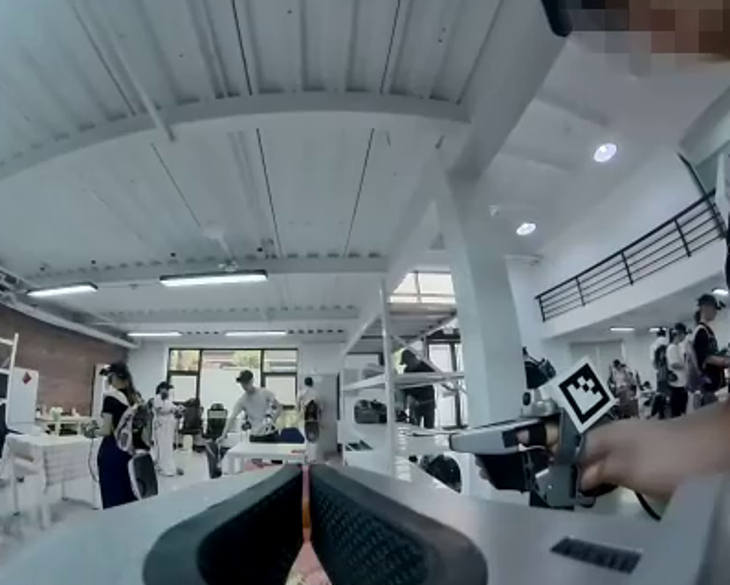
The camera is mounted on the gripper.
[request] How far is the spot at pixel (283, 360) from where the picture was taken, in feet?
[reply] 14.2
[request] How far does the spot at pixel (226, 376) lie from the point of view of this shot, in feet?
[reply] 13.3
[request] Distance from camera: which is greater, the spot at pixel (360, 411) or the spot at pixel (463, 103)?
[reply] spot at pixel (360, 411)
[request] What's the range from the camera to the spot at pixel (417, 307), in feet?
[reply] 6.4
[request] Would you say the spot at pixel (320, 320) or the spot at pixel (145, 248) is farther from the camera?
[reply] spot at pixel (320, 320)
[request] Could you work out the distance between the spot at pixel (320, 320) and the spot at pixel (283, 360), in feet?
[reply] 3.0
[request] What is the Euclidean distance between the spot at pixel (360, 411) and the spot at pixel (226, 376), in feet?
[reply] 8.2
